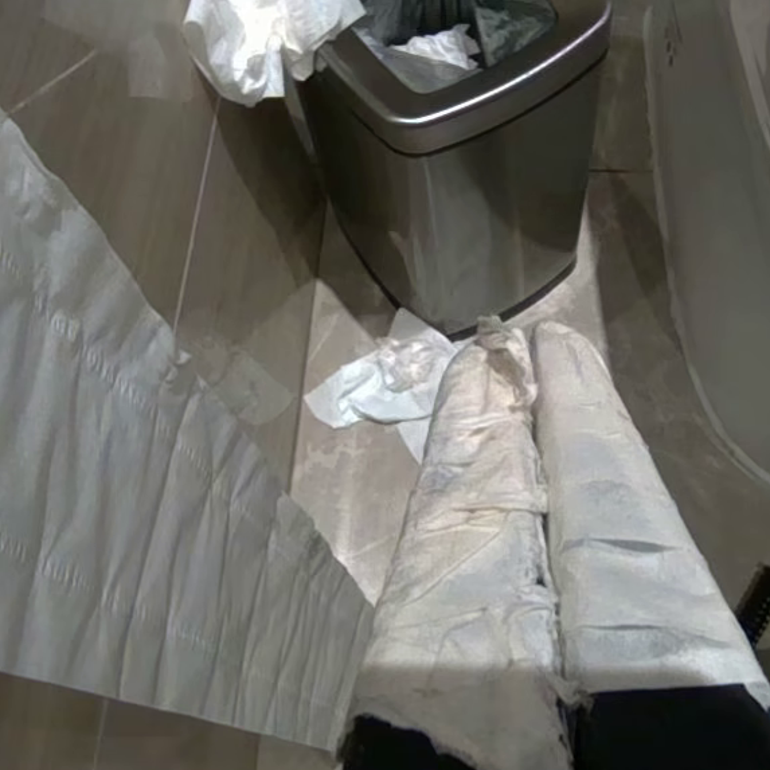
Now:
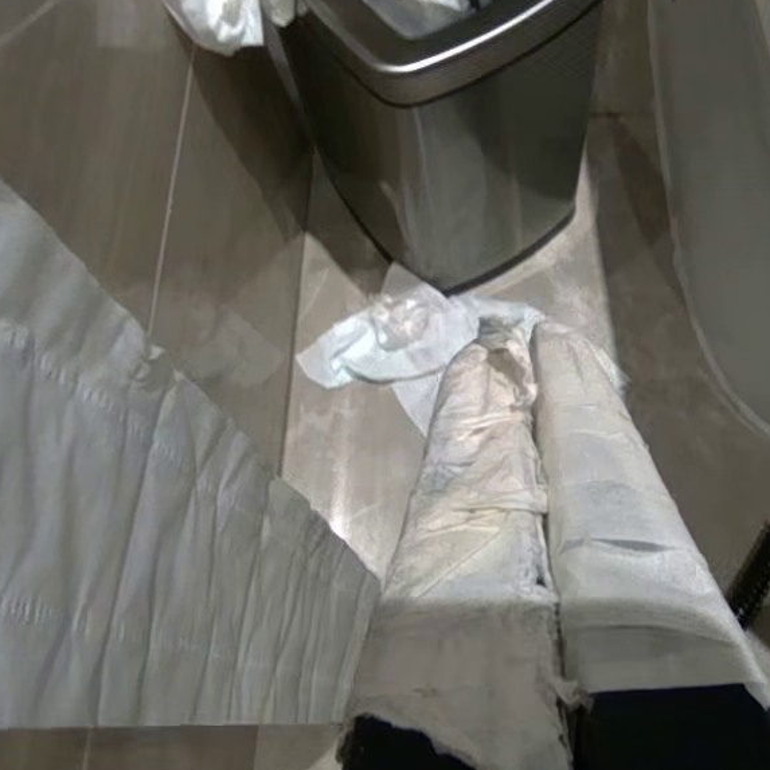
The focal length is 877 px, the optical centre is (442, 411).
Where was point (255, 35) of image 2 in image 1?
[277, 88]
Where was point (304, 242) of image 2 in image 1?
[315, 288]
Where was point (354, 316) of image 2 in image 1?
[361, 358]
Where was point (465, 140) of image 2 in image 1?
[471, 190]
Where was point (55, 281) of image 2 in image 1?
[104, 283]
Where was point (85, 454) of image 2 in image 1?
[122, 444]
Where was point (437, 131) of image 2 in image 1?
[444, 181]
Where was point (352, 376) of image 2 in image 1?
[359, 417]
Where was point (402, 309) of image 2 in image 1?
[408, 352]
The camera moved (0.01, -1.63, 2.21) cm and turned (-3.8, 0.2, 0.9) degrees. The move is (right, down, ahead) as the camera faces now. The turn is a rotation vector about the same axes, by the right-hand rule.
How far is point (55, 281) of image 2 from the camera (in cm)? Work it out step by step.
Match in image 1: (104, 283)
Lens distortion: small
With the camera's turn undone = (104, 283) rotated by (3.8, -0.2, -0.9) degrees = (94, 228)
Shift in y = 228 - 281 = -53 px
Pixels from centre = 228 - 411 = -183 px
Depth = (focal length * move down - pixels from centre * move ahead) / shift = (877 * (-1.63) - (-183) * 2.21) / (-53) = (-1429.51 - (-404.43)) / (-53) = -1025.08 / (-53) = 19.3 cm
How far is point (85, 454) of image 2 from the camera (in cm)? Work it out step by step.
Match in image 1: (122, 444)
Lens distortion: small
With the camera's turn undone = (122, 444) rotated by (3.8, -0.2, -0.9) degrees = (119, 391)
Shift in y = 391 - 454 = -63 px
Pixels from centre = 391 - 411 = -20 px
Depth = (focal length * move down - pixels from centre * move ahead) / shift = (877 * (-1.63) - (-20) * 2.21) / (-63) = (-1429.51 - (-44.2)) / (-63) = -1385.31 / (-63) = 22.0 cm
